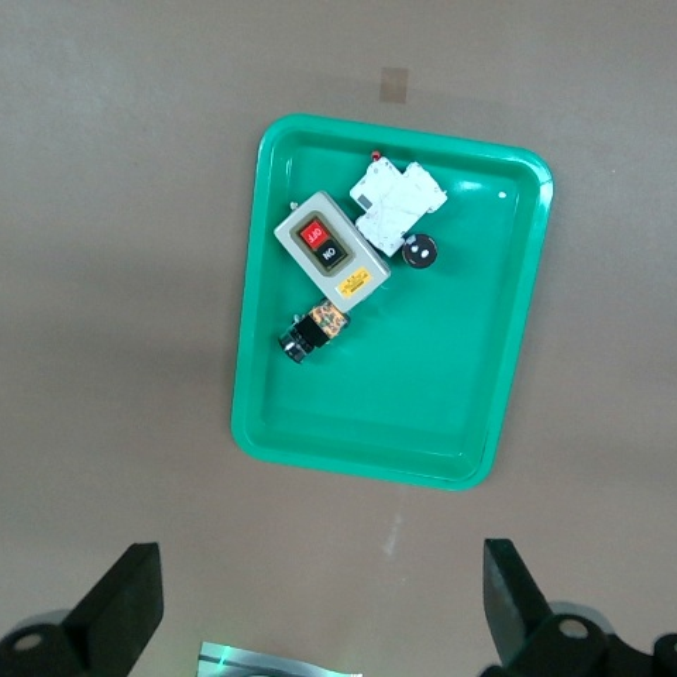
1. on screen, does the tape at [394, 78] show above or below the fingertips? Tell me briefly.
The tape at [394, 78] appears above the fingertips in the picture.
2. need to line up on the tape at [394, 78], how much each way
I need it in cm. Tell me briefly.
Correction is 4.0 centimeters right and 27.0 centimeters up.
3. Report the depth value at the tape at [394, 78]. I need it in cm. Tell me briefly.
48.5 centimeters.
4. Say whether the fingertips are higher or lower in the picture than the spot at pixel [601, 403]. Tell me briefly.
In the picture, the fingertips appear lower than the spot at pixel [601, 403].
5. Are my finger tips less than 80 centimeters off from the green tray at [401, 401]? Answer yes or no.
Yes.
